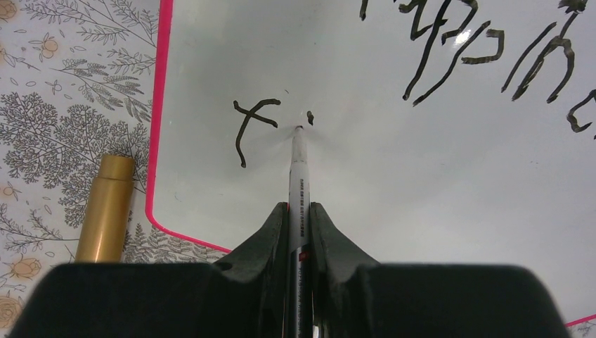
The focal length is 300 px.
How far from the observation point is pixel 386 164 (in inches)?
7.40

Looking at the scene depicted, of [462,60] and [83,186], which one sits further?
[83,186]

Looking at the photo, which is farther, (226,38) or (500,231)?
(500,231)

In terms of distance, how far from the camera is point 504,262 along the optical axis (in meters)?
0.242

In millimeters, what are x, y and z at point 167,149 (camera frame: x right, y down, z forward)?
(-88, -15, 200)

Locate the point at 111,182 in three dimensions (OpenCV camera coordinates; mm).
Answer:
(-156, 8, 248)

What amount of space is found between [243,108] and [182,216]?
0.124 m

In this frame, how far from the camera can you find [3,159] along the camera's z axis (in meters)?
0.255

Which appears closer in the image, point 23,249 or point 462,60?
point 462,60

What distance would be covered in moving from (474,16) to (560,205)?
146 millimetres

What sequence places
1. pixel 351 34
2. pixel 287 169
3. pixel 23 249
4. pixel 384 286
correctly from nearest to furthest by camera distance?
pixel 384 286, pixel 351 34, pixel 287 169, pixel 23 249

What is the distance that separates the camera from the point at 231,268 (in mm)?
71

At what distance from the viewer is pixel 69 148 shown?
0.874ft

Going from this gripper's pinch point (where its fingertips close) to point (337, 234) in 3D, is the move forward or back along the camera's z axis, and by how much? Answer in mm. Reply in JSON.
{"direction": "back", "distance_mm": 47}

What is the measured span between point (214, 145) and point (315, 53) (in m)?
0.088

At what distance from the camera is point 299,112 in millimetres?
170

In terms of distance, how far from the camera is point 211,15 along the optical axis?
0.140m

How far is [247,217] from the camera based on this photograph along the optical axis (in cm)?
24.1

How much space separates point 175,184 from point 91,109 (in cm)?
12.5

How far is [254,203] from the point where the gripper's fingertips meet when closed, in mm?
86

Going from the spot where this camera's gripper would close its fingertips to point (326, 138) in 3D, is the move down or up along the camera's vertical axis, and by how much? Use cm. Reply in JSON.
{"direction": "up", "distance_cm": 3.8}

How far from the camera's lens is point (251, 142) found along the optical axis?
18.9 cm

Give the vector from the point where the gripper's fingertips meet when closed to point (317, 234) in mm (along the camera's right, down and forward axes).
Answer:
(6, 2, -47)

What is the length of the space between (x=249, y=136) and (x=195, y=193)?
7.4 centimetres

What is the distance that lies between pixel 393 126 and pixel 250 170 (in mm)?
96

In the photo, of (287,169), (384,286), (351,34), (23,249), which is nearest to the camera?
(384,286)

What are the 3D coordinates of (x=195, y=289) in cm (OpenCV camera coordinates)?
(-1.1, 1.2, 3.2)
